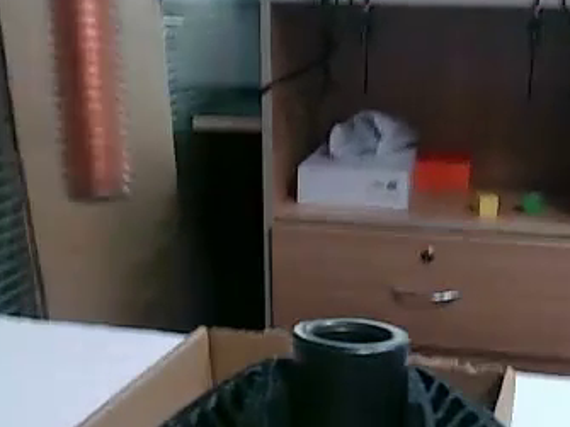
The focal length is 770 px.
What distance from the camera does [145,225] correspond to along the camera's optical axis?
1.131 metres

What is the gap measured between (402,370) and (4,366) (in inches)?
14.07

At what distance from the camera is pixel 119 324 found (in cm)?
107.7

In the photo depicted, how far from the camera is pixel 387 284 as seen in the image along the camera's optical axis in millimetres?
984

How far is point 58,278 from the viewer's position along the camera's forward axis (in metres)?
0.943

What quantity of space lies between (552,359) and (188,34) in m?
0.730

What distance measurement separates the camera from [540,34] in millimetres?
1040

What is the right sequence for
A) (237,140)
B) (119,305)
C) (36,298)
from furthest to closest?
1. (237,140)
2. (119,305)
3. (36,298)

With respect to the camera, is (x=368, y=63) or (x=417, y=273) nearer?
(x=417, y=273)

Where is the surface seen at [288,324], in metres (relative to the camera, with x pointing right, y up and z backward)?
(0.004, -0.149, -1.032)

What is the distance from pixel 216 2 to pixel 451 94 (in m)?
0.446

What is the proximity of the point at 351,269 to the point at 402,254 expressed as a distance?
7.0cm

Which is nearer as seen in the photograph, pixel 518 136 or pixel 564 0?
pixel 564 0

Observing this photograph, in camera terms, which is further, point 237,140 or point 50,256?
point 237,140

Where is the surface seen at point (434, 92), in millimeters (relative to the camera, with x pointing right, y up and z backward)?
(223, 180, -1144)

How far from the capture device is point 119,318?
3.531ft

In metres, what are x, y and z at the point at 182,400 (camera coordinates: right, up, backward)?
(-0.045, -0.082, -0.340)

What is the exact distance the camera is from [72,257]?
0.963m

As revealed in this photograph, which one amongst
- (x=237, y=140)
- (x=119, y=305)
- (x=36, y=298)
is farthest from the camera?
(x=237, y=140)

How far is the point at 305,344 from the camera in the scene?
123 millimetres

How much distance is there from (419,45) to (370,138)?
6.24 inches

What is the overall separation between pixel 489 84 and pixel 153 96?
48.5 centimetres

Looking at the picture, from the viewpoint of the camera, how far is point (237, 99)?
1.399 metres
